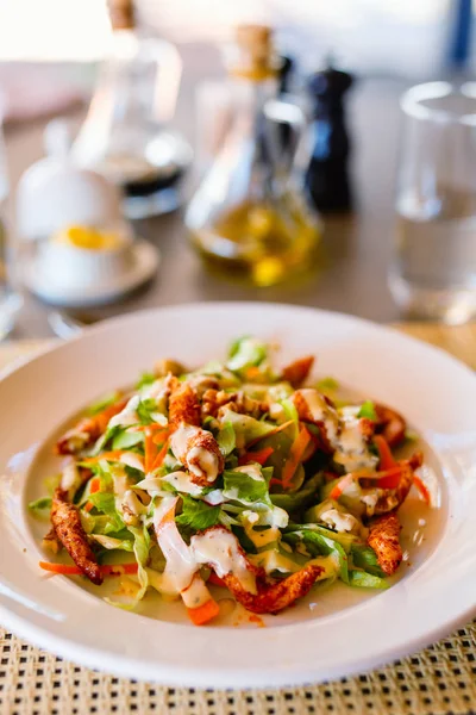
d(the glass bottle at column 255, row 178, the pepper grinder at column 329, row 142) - 11.3 cm
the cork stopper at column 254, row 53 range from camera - 83.8 cm
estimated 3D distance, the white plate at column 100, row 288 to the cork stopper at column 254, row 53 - 19.3 cm
